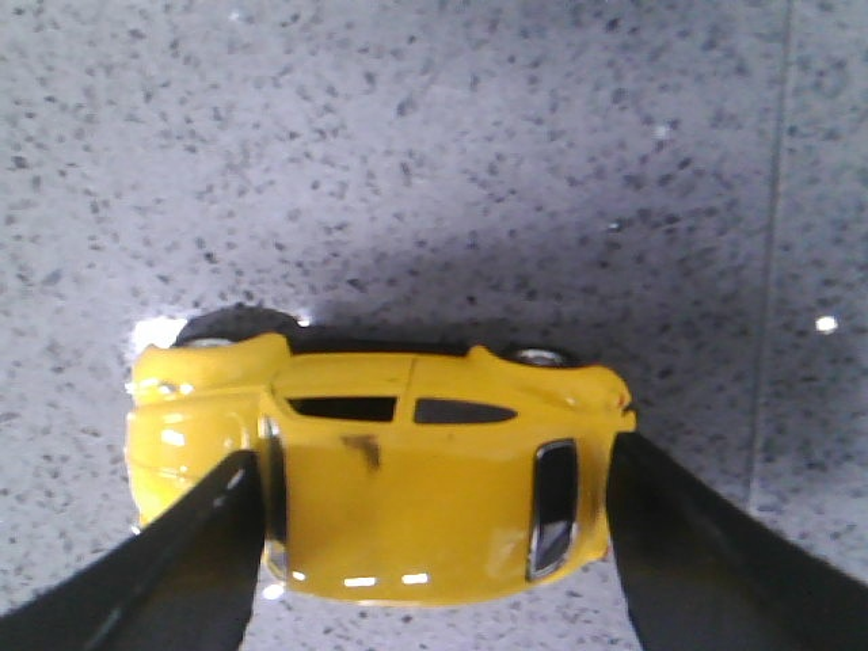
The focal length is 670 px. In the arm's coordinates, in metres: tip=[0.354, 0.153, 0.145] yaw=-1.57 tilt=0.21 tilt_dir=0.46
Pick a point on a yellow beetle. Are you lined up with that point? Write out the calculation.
Yellow beetle: at (431, 478)
Going straight down, the gripper lands at: (446, 493)
Offset right in the picture ~ -0.001 m
Offset up in the picture ~ 0.006 m
Picture right, in the arm's axes = (cos(yaw), sin(yaw)) = (cos(-1.57), sin(-1.57)) = (0.001, -1.000)
Picture up, in the arm's axes = (-sin(yaw), cos(yaw)) = (1.000, 0.001)
Move = offset right * picture right + offset up * picture up = -0.001 * (0.001, -1.000) + 0.006 * (1.000, 0.001) = (0.006, 0.001) m
Target = tip + move = (0.354, 0.153) + (0.006, 0.001) = (0.360, 0.154) m
Distance to move = sqrt(0.006**2 + 0.001**2) = 0.006 m
Lined up (within 0.02 m)? 0.006 < 0.02, so yes
